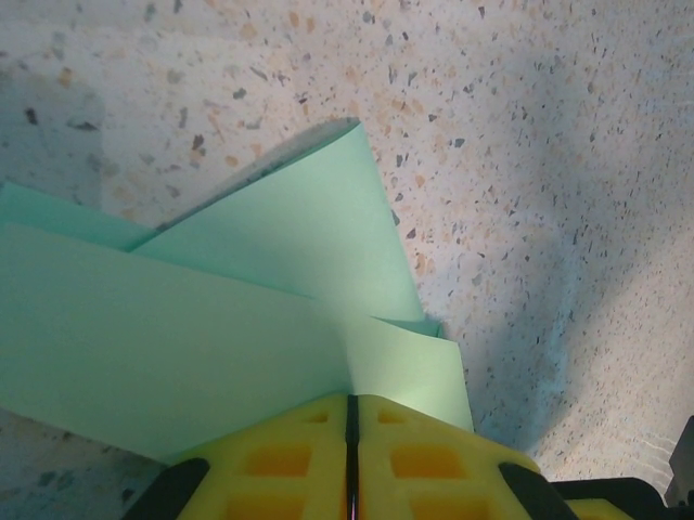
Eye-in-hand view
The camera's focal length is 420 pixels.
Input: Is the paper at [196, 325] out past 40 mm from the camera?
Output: yes
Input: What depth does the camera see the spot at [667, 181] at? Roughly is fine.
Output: 215 mm
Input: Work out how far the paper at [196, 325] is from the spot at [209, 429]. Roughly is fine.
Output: 20 mm
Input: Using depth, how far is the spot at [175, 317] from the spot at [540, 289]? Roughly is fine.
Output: 123 mm
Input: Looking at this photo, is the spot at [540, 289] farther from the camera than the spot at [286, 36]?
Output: yes
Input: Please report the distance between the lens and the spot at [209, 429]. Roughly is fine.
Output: 75 mm
